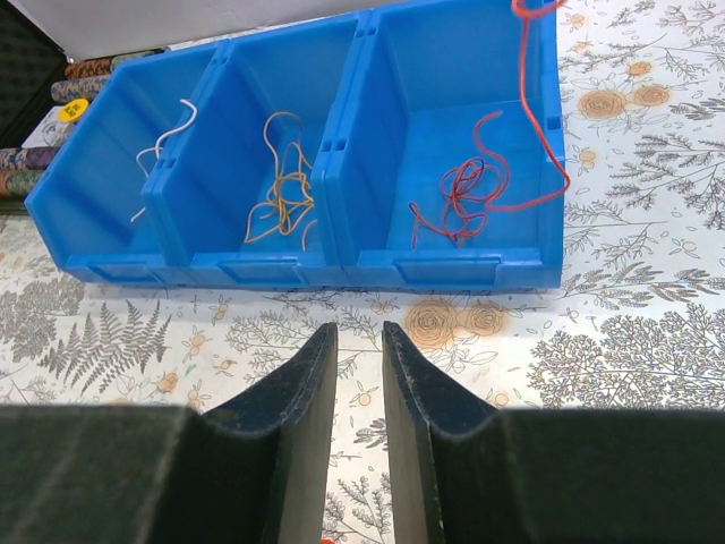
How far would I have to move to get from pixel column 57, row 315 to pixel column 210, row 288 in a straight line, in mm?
194
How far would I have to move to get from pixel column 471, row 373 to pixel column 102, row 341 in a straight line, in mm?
361
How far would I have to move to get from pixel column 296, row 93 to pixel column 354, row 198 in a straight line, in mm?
219
